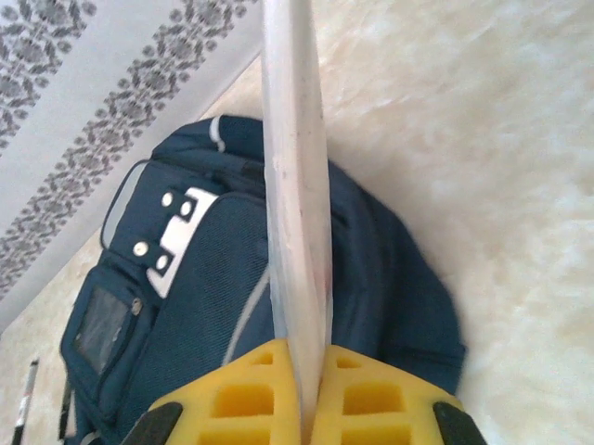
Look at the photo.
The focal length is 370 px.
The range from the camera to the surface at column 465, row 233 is 263mm.
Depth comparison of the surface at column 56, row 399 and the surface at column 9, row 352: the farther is the surface at column 9, row 352.
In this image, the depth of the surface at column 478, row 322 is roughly 241mm.
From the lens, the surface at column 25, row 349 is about 702mm away.
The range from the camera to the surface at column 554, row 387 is 208mm.
